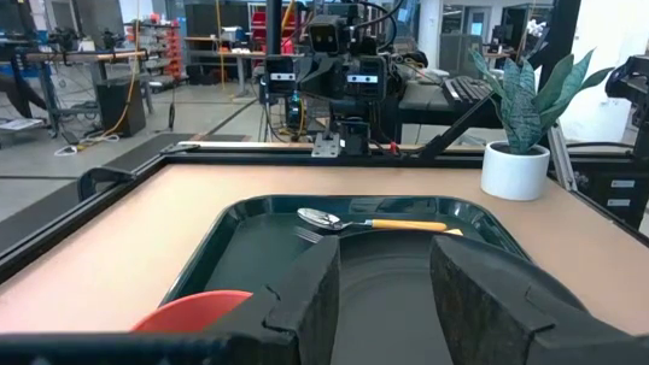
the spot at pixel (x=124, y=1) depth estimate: 492.5 centimetres.
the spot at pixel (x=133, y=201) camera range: 67.9 centimetres.
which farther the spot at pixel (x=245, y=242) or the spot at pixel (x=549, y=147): The spot at pixel (x=549, y=147).
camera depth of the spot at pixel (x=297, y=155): 86.6 centimetres.
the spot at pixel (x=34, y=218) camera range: 248.1 centimetres.
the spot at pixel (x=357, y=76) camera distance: 68.0 centimetres.
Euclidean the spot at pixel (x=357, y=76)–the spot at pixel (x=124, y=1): 532.2 centimetres.
